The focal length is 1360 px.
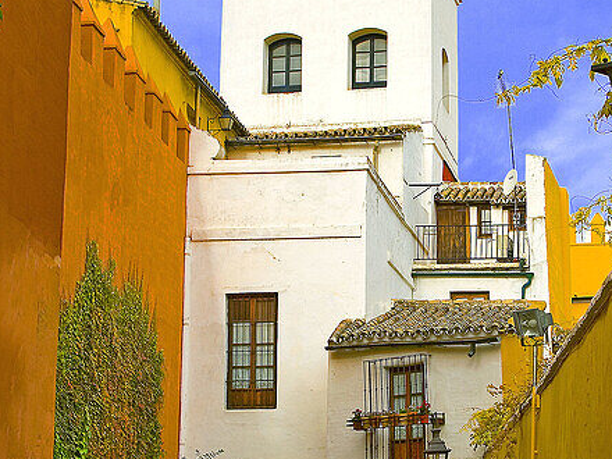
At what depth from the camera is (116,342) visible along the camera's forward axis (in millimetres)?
21821

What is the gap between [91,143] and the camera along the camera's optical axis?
2109 centimetres

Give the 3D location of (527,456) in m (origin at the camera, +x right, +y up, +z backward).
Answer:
(2.28, -2.34, -13.82)

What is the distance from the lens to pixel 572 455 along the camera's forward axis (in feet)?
32.9

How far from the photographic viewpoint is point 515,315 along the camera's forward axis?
43.1ft

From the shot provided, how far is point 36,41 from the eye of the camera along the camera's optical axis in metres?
7.59

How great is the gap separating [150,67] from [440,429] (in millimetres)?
8614

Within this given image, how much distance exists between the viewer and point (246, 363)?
85.3 feet

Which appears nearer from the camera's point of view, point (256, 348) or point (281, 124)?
point (256, 348)

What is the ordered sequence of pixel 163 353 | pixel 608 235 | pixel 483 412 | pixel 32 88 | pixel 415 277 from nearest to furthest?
pixel 32 88, pixel 608 235, pixel 483 412, pixel 163 353, pixel 415 277

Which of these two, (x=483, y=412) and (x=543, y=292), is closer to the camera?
(x=483, y=412)

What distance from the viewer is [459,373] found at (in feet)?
76.5

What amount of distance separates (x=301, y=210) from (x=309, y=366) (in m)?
3.05

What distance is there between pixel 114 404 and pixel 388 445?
4936 millimetres

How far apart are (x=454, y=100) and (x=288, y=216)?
13244 millimetres

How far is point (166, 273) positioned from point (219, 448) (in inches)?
136

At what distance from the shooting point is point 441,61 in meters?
37.3

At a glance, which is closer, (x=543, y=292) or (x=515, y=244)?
(x=543, y=292)

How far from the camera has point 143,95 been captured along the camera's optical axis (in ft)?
79.0

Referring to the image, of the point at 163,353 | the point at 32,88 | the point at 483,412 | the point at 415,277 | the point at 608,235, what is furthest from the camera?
the point at 415,277

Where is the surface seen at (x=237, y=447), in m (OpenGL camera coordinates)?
(-1.27, -4.05, -25.43)

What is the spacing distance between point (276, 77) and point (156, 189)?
1263 cm

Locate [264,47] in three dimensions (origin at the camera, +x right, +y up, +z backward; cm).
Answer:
(-107, 484, -3682)
